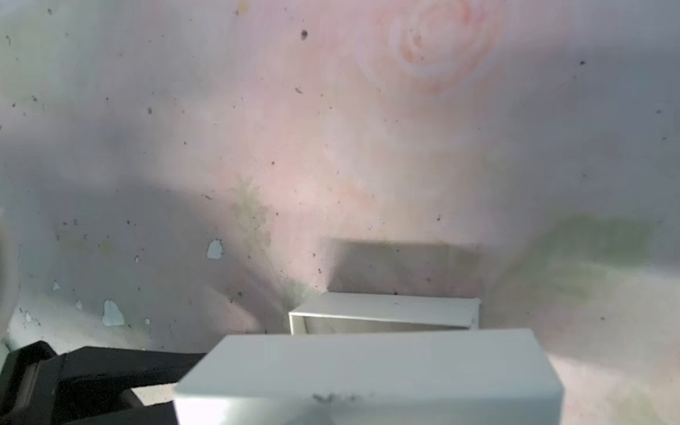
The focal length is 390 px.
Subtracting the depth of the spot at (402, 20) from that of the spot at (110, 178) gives 0.079 m.
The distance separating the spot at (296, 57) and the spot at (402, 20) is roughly 0.047 m.
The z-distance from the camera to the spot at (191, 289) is 0.222 m.
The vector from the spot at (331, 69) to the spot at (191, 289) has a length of 0.134 m.
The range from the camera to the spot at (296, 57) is 0.181 m.
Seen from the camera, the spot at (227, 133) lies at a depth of 0.200 m.
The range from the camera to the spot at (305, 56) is 0.179 m.
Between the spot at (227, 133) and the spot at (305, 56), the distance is 0.052 m.
